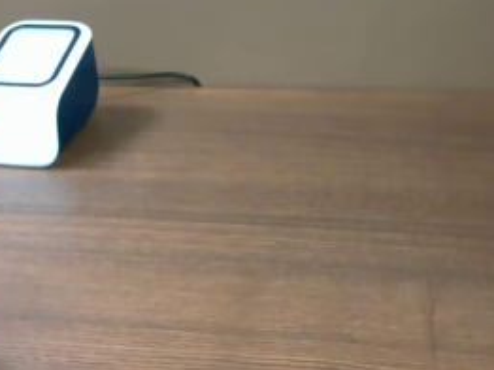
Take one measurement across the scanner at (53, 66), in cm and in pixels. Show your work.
Actual size: about 11.1 cm
Opposite edges: (29, 21), (85, 126)
Size in pixels = sqrt((85 - 29)^2 + (126 - 21)^2) = 119 px
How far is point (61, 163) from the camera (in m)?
0.509
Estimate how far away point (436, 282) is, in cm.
37.1
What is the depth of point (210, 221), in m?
0.431
